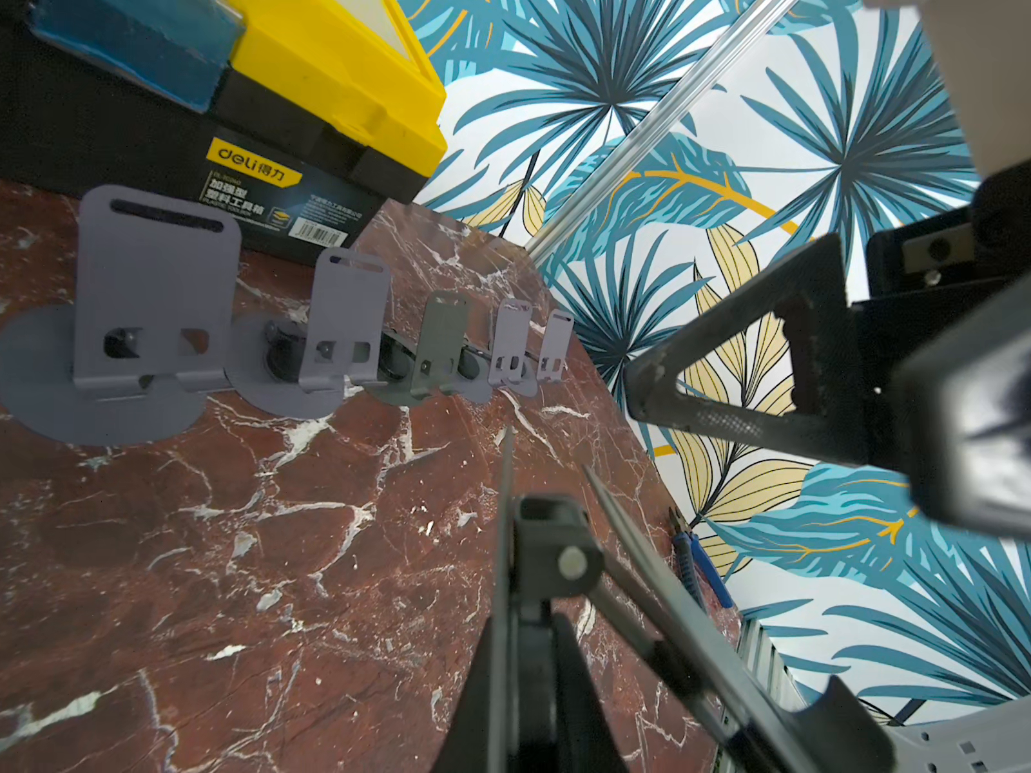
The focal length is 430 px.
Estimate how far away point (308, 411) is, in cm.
30.9
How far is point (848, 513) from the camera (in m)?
0.63
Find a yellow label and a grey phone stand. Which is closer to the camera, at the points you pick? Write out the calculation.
Yellow label: pixel (224, 154), depth ~ 27.4 cm
Grey phone stand: pixel (109, 368), depth ~ 19.0 cm
Compare the depths: 19.0 < 27.4
Closer: grey phone stand
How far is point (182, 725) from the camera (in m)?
0.18
